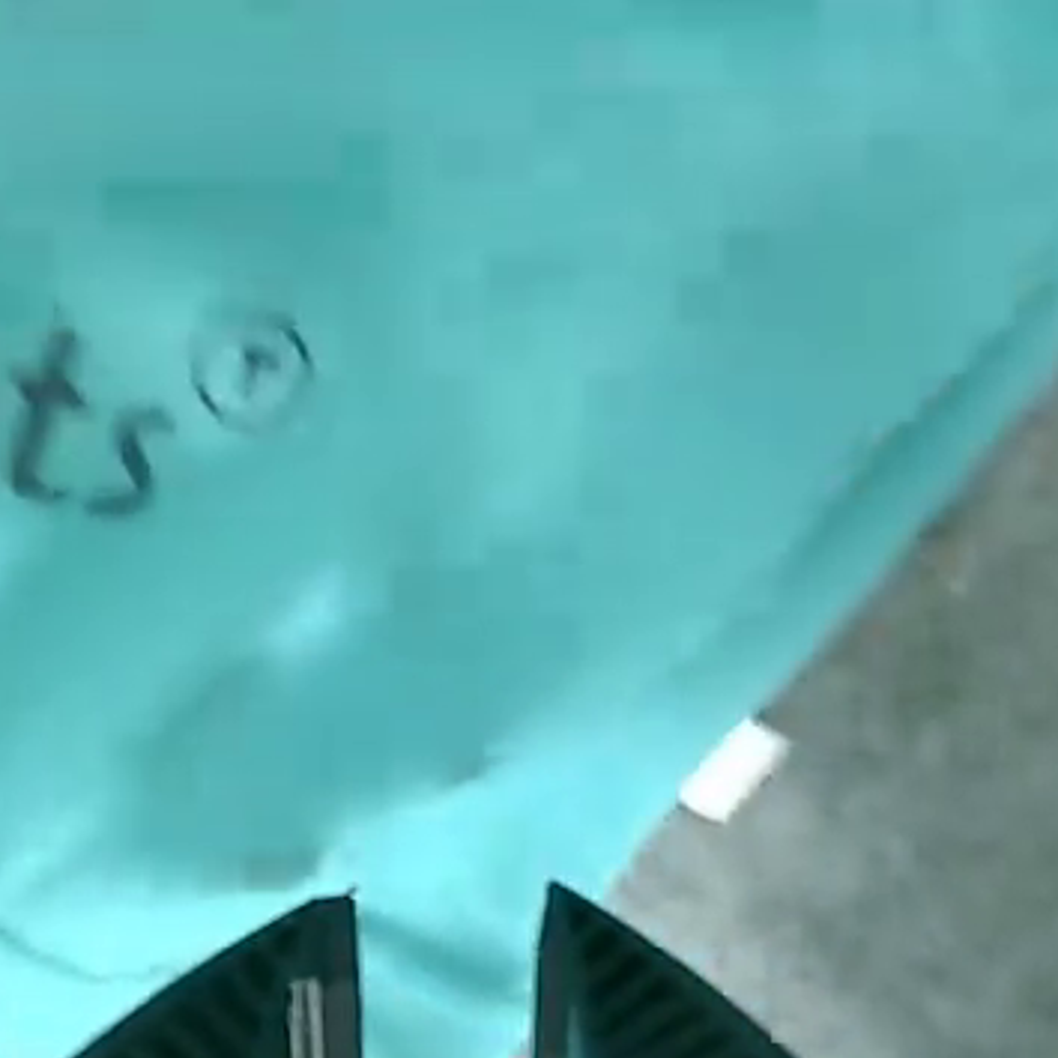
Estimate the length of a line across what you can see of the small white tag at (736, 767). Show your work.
Real size ≈ 1.5 cm
Edge pixels: (694, 812), (772, 729)
Size in pixels = √((772 - 694)² + (812 - 729)²) = 114 px
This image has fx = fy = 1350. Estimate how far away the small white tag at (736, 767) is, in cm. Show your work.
Distance from the camera = focal length × real size / size in pixels = 1350 × 1.5 / 114 = 17.8 cm
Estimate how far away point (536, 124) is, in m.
0.131
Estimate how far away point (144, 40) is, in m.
0.121
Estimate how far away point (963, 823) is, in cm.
19.0
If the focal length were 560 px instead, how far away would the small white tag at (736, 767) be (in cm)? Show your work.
Distance from the camera = focal length × real size / size in pixels = 560 × 1.5 / 114 = 7.4 cm
